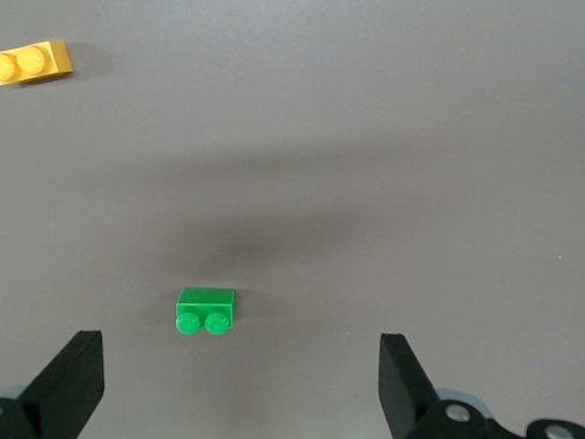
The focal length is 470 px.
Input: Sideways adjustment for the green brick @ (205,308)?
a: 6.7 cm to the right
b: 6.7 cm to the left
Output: b
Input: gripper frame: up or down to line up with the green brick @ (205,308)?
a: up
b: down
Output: b
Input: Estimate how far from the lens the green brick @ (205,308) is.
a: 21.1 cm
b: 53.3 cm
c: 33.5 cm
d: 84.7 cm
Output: b
